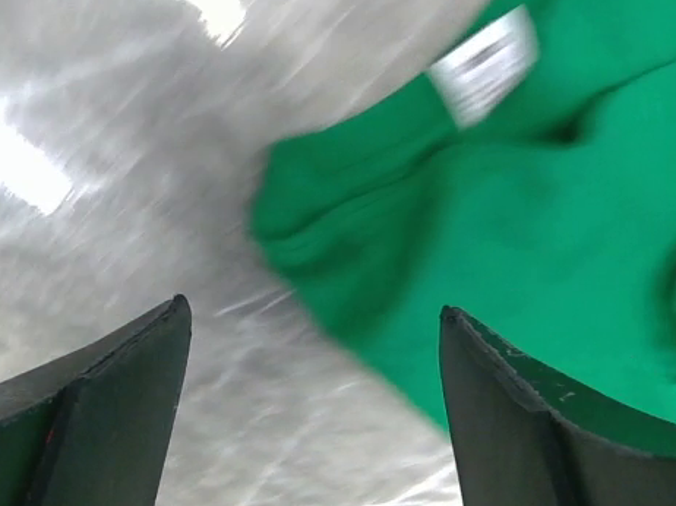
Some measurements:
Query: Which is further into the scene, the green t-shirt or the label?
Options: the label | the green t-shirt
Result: the green t-shirt
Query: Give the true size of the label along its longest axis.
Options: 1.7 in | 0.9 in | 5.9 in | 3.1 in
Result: 1.7 in
